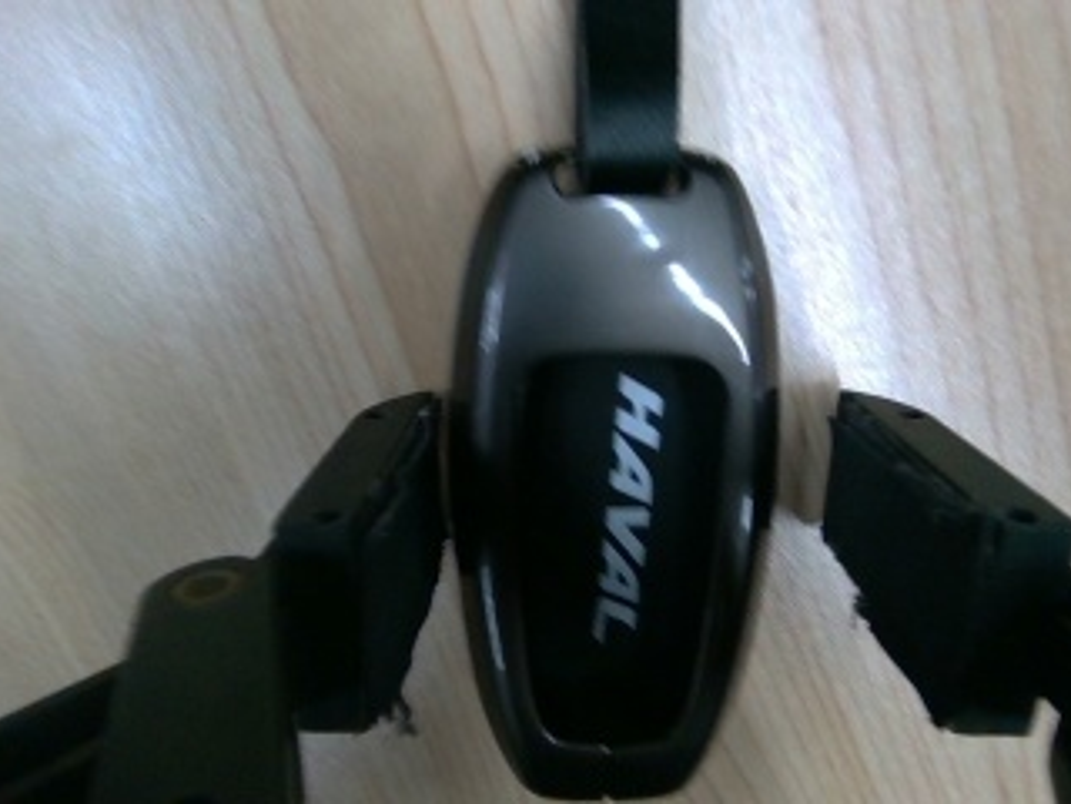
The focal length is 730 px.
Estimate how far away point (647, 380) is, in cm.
8.1
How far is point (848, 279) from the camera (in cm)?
10.2
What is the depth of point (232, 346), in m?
0.103
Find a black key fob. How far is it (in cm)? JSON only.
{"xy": [614, 400], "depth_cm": 8.2}
